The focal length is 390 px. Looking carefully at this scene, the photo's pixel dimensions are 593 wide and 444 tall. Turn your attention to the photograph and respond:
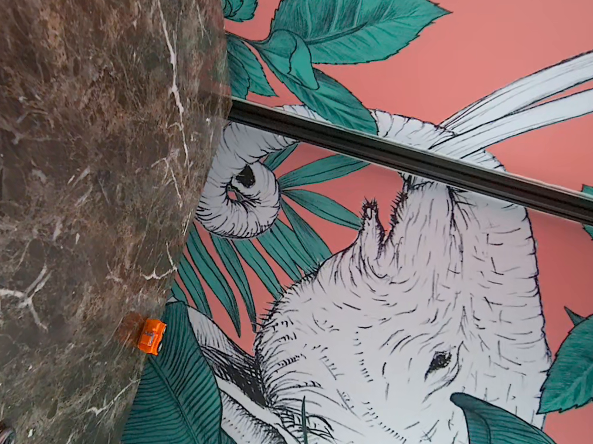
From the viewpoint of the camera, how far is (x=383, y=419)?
2.288 feet

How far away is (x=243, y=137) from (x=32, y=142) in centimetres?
60.2

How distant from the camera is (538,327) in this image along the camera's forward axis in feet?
2.51

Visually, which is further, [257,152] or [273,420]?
[257,152]

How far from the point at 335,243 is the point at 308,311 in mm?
129

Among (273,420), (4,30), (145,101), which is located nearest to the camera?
(4,30)

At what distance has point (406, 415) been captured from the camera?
70.4 cm

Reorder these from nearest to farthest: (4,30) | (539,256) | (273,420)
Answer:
1. (4,30)
2. (273,420)
3. (539,256)

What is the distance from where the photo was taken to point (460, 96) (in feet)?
2.13

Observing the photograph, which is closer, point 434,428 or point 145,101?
point 145,101

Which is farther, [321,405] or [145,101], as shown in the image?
[321,405]

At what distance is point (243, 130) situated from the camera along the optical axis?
798 millimetres

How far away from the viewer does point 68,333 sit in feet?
0.99

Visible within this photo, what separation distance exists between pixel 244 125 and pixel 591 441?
779mm

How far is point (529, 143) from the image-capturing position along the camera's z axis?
0.71 meters

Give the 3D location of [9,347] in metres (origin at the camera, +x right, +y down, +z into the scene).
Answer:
(-0.188, 0.077, 0.224)

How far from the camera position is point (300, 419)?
68.2cm

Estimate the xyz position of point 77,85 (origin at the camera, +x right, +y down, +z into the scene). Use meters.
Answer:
(-0.140, -0.082, 0.234)

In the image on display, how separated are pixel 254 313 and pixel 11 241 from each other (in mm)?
540

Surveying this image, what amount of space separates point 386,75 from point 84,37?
19.24 inches

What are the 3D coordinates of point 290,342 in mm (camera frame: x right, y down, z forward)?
(-18, 205, 711)

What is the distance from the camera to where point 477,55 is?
57.2cm

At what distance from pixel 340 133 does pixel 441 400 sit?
478mm
